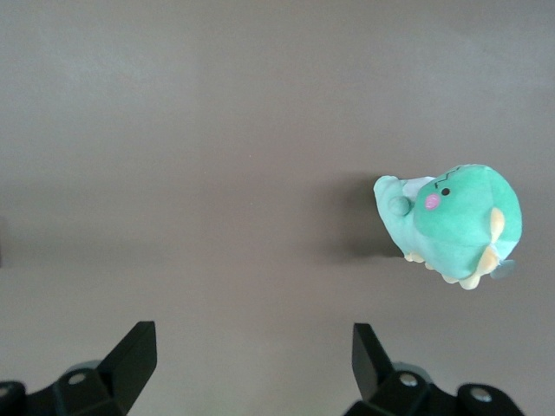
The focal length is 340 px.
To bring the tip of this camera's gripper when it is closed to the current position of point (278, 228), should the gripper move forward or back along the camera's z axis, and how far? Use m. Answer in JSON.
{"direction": "forward", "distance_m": 0.339}

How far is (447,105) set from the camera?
0.47 metres

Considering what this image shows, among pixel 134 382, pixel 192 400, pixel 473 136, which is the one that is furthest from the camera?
pixel 192 400

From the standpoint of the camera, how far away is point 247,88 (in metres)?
0.45

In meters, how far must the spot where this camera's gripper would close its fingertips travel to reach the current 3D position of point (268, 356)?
0.43

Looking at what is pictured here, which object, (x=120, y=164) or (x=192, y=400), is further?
(x=192, y=400)

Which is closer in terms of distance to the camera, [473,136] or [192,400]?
[473,136]

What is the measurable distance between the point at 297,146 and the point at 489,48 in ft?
0.95

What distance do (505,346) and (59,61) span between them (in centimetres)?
80.9

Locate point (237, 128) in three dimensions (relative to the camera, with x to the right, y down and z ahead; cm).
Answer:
(-5.9, -11.2, 46.4)

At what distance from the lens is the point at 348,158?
0.48m

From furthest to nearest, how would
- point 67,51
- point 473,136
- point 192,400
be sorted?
point 192,400
point 473,136
point 67,51

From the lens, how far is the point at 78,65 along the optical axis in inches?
17.15

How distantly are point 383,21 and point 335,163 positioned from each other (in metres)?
0.19

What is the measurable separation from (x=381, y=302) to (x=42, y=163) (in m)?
0.55

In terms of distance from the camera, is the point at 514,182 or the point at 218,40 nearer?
the point at 218,40

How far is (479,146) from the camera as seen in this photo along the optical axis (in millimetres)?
481

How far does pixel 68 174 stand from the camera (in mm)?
472

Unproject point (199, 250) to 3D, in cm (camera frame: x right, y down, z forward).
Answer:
(-12.2, 6.1, 50.7)

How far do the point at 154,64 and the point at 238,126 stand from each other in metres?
0.13

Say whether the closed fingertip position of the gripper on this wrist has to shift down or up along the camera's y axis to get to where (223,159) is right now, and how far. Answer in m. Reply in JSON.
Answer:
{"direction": "up", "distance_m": 0.131}

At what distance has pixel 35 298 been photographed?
517mm

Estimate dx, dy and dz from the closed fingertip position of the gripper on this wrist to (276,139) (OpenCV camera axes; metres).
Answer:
(0.006, -0.157, 0.306)

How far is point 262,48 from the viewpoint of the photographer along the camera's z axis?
43.8cm

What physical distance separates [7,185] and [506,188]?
2.061ft

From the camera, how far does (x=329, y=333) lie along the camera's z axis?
550 mm

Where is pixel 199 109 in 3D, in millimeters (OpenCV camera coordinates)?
(-110, -136, 456)
